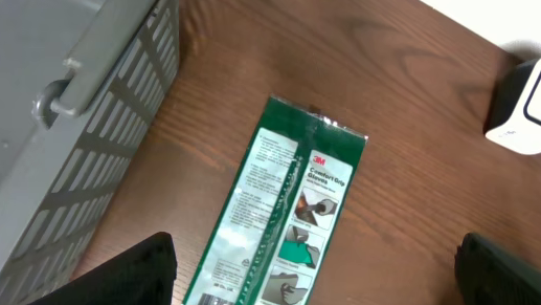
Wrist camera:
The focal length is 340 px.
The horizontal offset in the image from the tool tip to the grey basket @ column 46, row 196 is 125 mm to the left.
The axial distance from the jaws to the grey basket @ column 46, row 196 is 56 mm.
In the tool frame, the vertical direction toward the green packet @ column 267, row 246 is down.
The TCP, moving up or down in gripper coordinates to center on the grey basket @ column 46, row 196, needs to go 25 mm down.
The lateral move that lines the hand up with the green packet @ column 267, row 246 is 55 mm to the left.
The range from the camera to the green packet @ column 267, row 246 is 395 mm.
